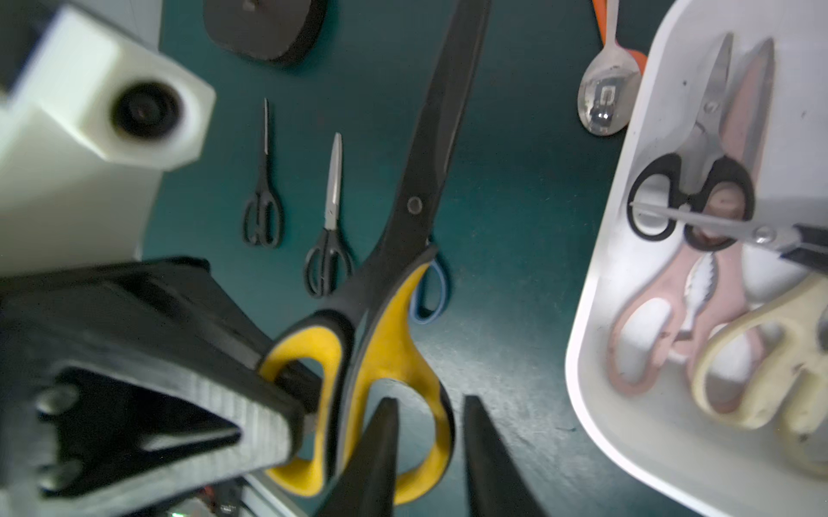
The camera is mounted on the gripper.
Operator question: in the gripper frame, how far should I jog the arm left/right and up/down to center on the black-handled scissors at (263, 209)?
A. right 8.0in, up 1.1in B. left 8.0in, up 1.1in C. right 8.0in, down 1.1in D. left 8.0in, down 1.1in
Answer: D.
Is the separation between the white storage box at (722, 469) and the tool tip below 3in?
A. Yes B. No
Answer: B.
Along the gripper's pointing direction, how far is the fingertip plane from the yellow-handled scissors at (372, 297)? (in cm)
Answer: 1.2cm
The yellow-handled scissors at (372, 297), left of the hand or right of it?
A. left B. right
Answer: A.
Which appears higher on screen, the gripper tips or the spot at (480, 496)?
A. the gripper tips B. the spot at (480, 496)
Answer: A.
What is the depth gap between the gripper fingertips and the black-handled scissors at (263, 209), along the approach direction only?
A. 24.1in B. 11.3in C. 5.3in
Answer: B.
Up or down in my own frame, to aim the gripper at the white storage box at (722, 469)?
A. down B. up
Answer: A.
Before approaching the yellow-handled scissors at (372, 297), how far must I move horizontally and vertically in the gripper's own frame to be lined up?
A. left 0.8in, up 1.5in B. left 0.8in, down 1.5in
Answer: A.
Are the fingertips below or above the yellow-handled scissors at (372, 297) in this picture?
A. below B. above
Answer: A.
